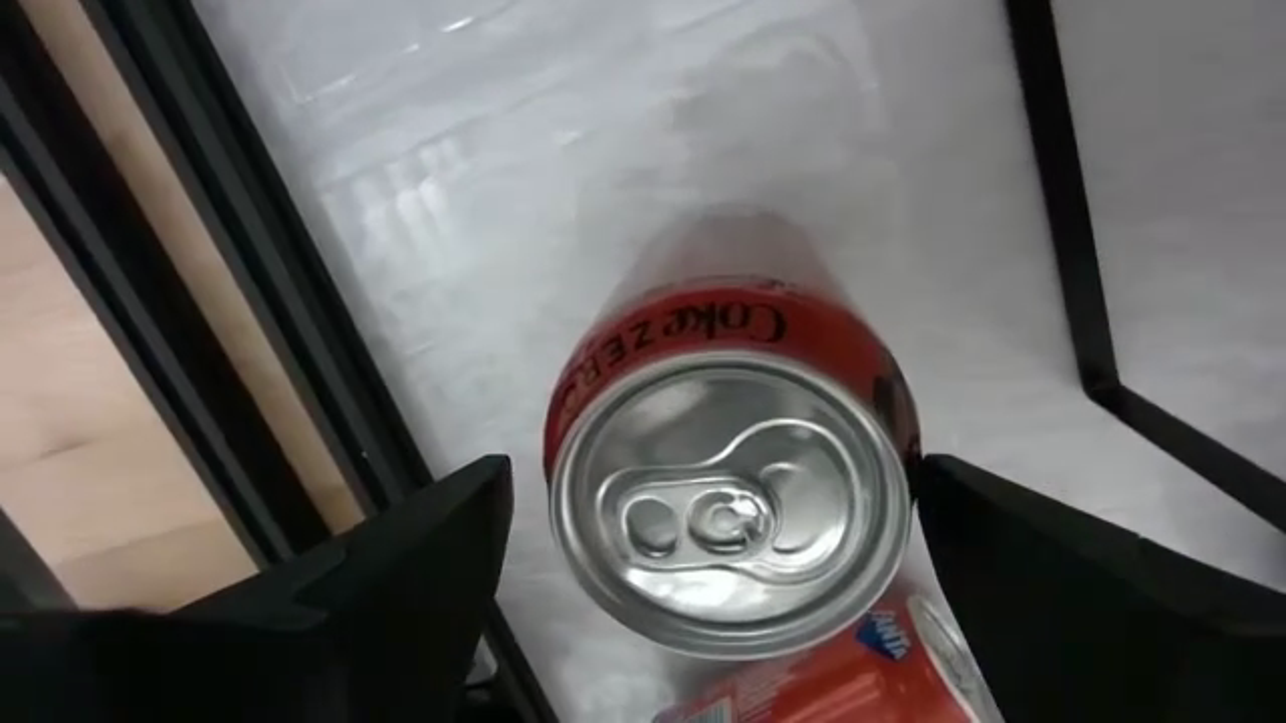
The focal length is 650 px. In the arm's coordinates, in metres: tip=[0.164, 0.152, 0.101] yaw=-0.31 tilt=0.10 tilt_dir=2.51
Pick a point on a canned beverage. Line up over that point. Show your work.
Canned beverage: at (734, 430)
Going straight down, the gripper lands at: (708, 481)
Offset right in the image: about 0.003 m
Offset up in the image: about 0.013 m
Image right, in the arm's axes = (cos(yaw), sin(yaw)) = (cos(-0.31), sin(-0.31)) = (0.952, -0.305)
Image up, in the arm's axes = (-sin(yaw), cos(yaw)) = (0.305, 0.952)
Move = offset right * image right + offset up * image up = 0.003 * (0.952, -0.305) + 0.013 * (0.305, 0.952) = (0.007, 0.011) m
Target = tip + move = (0.164, 0.152) + (0.007, 0.011) = (0.171, 0.163) m
Length of the move = sqrt(0.007^2 + 0.011^2) = 0.013 m
Lined up to begin with (within 0.02 m)? 0.013 < 0.02, so yes
